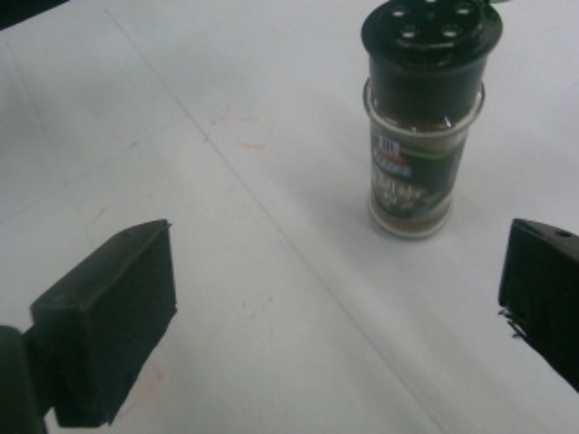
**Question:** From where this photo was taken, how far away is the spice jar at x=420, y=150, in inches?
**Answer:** Roughly 5.6 inches.

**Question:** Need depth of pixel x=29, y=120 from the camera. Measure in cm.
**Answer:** Roughly 30.3 centimetres.

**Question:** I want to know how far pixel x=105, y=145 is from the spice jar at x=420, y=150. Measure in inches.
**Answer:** Roughly 8.6 inches.

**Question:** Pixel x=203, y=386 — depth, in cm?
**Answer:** Roughly 17.4 centimetres.

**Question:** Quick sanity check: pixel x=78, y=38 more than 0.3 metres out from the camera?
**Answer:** Yes.

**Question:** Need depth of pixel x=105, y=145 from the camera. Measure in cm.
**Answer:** Roughly 27.3 centimetres.

